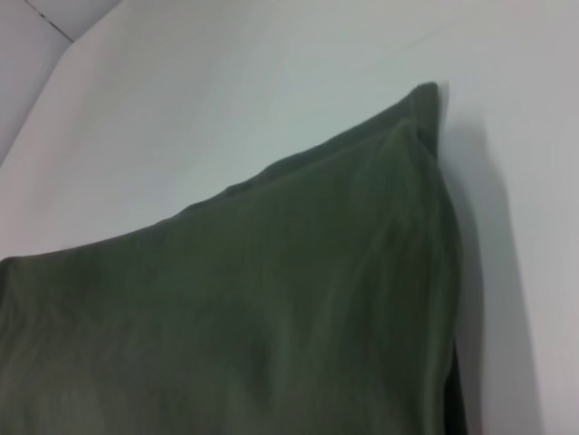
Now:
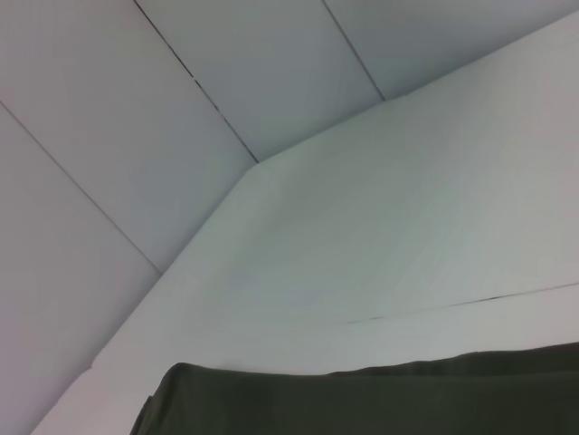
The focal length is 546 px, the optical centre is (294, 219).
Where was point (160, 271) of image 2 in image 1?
out of view
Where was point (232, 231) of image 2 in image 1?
[52, 119]
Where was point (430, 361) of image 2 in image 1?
[239, 182]
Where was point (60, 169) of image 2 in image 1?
out of view
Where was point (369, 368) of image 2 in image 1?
[187, 206]
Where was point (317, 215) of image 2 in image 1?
[134, 79]
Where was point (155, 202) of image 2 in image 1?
out of view
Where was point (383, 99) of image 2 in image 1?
out of view
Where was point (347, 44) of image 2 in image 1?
out of view
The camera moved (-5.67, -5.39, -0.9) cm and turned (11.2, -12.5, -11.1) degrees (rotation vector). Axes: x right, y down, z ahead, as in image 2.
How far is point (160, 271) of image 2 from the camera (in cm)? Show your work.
Same point in image 1: out of view, so can't triangulate
Depth by eye ≈ 108.5 cm
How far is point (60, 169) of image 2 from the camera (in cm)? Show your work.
Same point in image 1: out of view, so can't triangulate
Depth by eye ≈ 97.7 cm
